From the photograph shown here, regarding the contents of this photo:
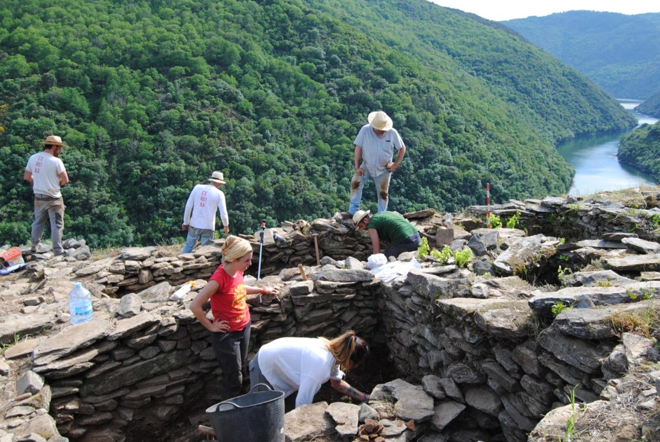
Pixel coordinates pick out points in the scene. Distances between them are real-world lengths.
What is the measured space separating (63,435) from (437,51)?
198 feet

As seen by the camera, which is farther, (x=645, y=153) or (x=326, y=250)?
(x=645, y=153)

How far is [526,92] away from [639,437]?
6431 cm

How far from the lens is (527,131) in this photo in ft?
140

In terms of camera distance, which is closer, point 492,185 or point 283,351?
point 283,351

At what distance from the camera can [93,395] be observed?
192 inches

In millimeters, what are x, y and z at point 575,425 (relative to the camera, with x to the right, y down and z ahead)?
(1398, 1165, 2808)

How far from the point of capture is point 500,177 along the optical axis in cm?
2828

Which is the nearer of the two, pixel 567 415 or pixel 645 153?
pixel 567 415

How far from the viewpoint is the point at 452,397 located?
4.19m

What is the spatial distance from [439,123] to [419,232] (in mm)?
25099

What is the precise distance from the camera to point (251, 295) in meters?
5.69

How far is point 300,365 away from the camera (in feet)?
14.0

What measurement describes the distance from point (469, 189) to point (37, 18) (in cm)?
2988

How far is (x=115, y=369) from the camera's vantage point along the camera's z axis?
4.98 meters

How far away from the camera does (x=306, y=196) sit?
23.4 metres

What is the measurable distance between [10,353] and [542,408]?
473cm

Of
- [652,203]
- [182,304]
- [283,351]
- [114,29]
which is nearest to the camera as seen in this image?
[283,351]

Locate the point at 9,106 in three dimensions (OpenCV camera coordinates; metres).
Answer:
(-17.80, -6.33, 28.03)

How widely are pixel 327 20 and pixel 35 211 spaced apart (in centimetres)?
3714

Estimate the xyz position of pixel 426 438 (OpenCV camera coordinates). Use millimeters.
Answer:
(767, 1731, 3939)

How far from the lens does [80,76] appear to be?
3075 cm

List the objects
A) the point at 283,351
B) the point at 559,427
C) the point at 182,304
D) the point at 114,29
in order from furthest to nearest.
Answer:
the point at 114,29 → the point at 182,304 → the point at 283,351 → the point at 559,427
